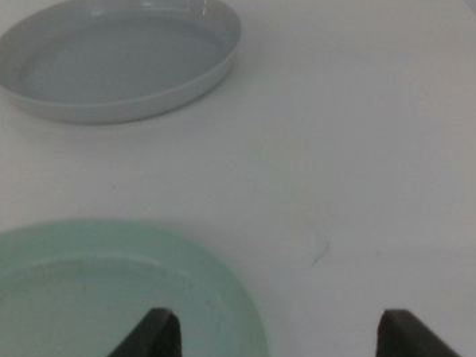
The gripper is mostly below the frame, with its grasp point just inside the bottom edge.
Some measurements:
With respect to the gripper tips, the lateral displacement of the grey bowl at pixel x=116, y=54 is eleven centimetres left.
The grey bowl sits forty-eight centimetres from the camera.
